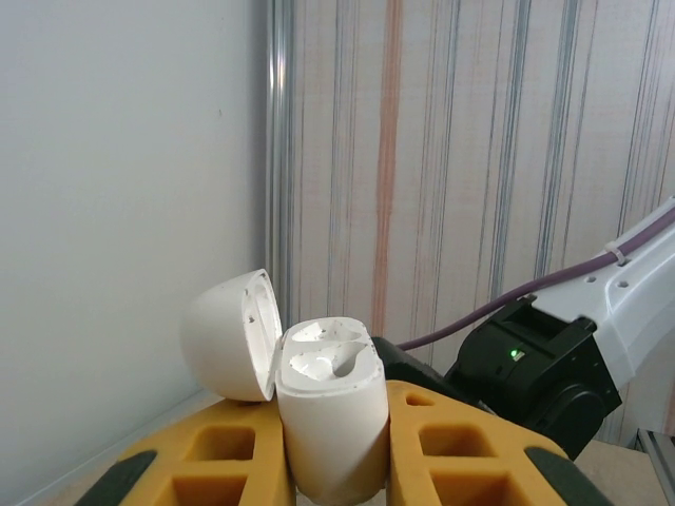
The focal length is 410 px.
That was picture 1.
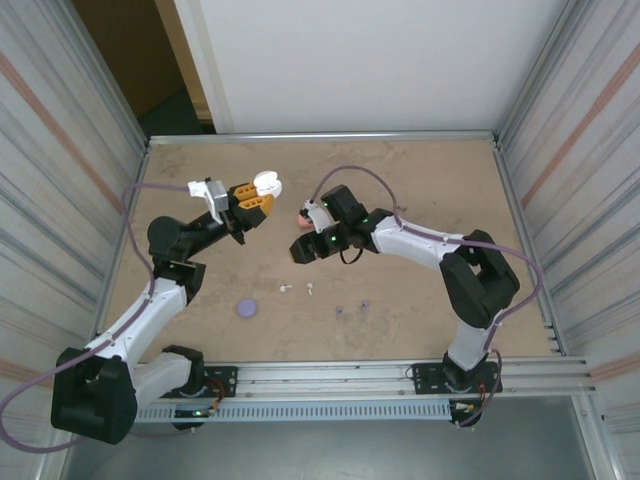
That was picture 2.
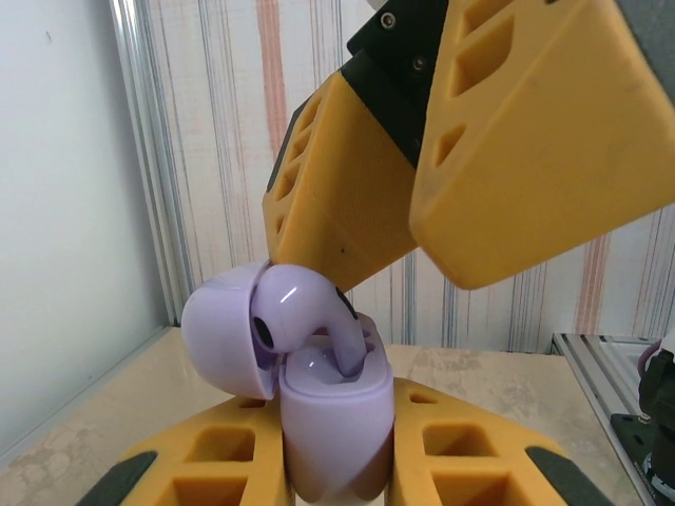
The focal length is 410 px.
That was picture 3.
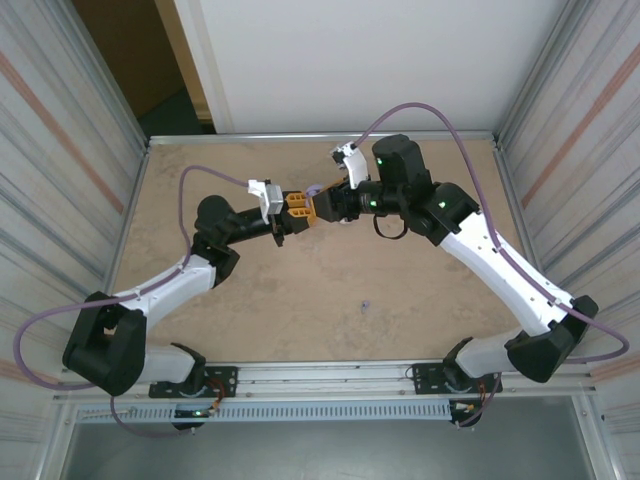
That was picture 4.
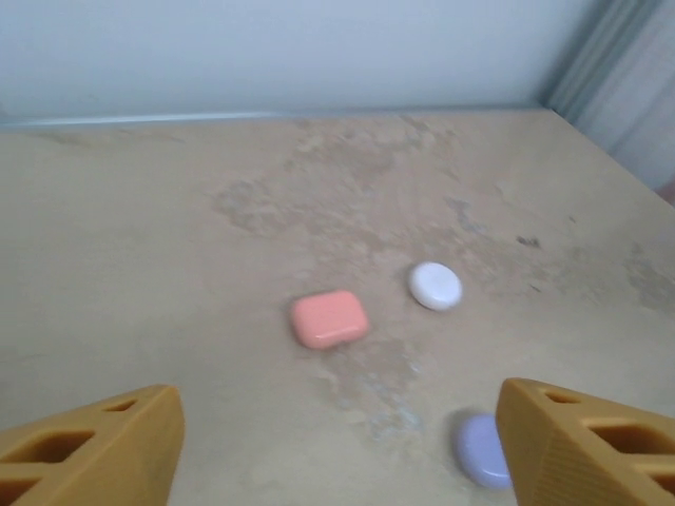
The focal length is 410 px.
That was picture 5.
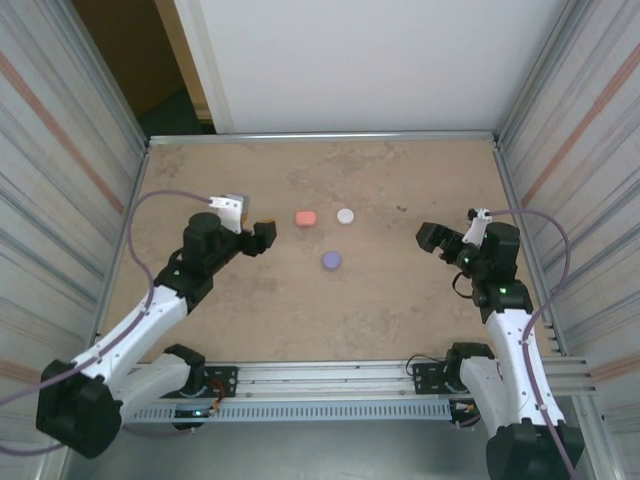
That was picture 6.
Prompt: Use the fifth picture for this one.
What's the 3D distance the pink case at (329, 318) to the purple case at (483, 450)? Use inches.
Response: 5.7 inches

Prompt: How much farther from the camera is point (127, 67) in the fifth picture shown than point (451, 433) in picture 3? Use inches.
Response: 17.7 inches

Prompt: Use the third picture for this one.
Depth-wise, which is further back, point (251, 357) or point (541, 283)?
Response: point (541, 283)

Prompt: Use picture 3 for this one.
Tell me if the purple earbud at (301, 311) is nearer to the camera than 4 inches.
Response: yes

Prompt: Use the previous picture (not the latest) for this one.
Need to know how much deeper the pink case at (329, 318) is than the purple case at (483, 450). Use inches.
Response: 1.8 inches

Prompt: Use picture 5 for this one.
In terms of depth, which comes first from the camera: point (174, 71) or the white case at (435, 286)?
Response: the white case at (435, 286)

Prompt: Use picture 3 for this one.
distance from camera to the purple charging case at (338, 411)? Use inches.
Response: 2.5 inches

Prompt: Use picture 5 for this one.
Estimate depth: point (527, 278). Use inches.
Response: 17.4 inches

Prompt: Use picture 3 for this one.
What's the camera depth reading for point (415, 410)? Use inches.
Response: 2.9 inches

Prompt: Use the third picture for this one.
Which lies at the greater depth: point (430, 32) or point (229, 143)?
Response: point (229, 143)

